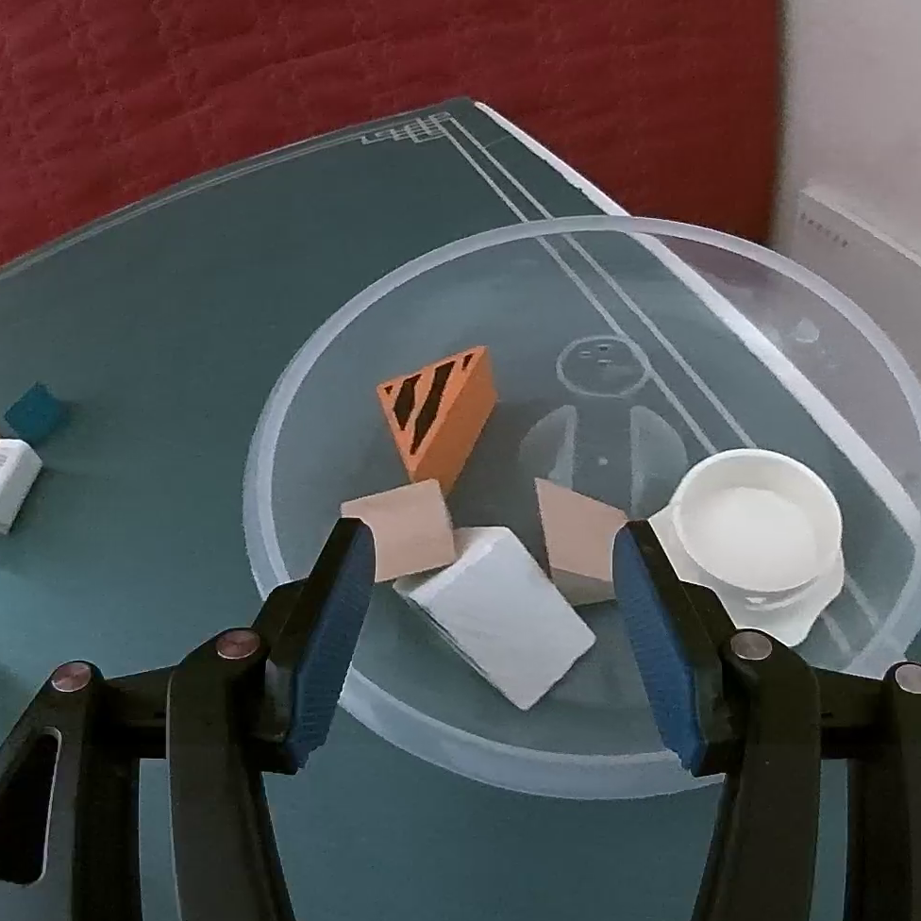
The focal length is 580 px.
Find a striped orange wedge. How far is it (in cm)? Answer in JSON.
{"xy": [437, 416], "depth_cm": 17.8}
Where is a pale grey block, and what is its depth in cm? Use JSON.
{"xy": [508, 614], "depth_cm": 13.6}
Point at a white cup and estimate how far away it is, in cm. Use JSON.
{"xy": [758, 525], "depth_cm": 14.5}
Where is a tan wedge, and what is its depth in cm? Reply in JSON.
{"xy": [409, 525], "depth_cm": 15.2}
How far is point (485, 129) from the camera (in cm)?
45.1
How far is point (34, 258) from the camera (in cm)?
44.1
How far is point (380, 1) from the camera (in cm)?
49.5
